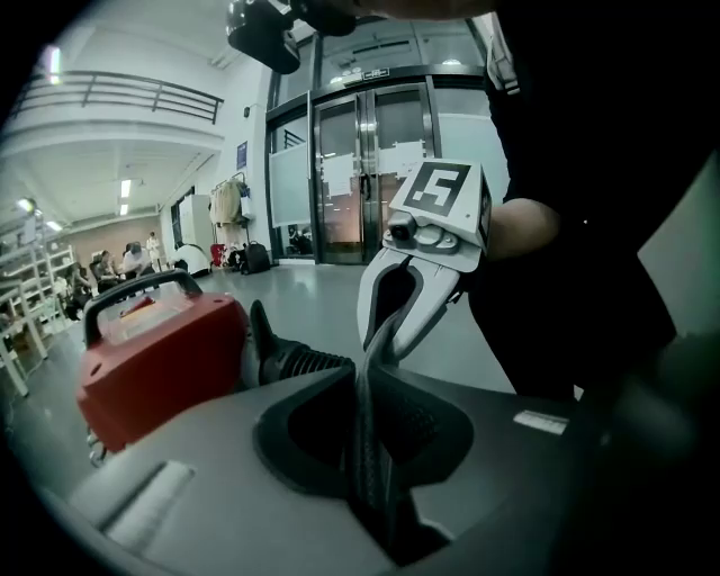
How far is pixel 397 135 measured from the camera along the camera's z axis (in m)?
1.418

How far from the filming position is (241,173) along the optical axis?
173.4 centimetres

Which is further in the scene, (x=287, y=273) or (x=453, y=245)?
(x=287, y=273)

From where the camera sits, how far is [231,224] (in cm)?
184.3

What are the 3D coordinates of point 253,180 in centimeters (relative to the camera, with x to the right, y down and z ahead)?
(-145.2, -142.7, 187.6)

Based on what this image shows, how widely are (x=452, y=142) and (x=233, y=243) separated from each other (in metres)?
3.007

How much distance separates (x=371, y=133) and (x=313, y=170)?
806 mm

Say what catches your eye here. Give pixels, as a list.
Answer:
- dust bag (375, 343)

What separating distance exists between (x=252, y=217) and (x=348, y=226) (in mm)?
1252

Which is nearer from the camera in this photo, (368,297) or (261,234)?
(368,297)

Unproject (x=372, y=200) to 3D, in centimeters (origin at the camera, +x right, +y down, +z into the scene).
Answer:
(13.5, -92.6, 174.7)

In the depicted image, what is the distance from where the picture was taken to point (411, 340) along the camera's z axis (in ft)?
0.449

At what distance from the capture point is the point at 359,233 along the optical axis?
191.3 centimetres

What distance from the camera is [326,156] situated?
67.97 inches

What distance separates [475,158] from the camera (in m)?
1.258

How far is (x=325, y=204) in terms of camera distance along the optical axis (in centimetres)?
193.4

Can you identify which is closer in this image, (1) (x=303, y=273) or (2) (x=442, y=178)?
(2) (x=442, y=178)

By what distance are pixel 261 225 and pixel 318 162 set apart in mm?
1162
